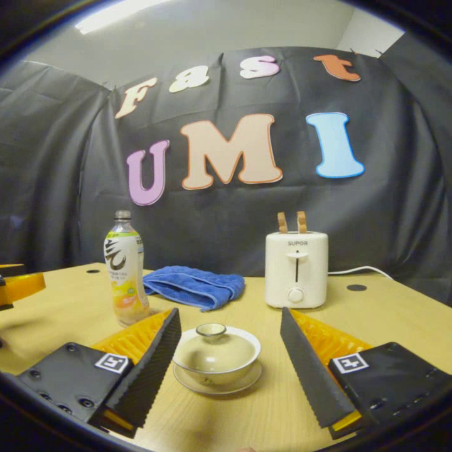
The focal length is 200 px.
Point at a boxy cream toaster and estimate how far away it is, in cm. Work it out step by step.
Pixel: (297, 250)
Edge pixels: (265, 260), (328, 260)
Size in pixels = 328 - 265 = 63 px
Real size ~ 12.2 cm
Distance = focal length * real size / size in pixels = 200 * 12.2 / 63 = 38.7 cm
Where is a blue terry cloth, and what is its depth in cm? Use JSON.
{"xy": [191, 286], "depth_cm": 42.6}
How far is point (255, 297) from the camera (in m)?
0.46
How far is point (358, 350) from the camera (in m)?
0.07
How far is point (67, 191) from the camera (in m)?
0.79
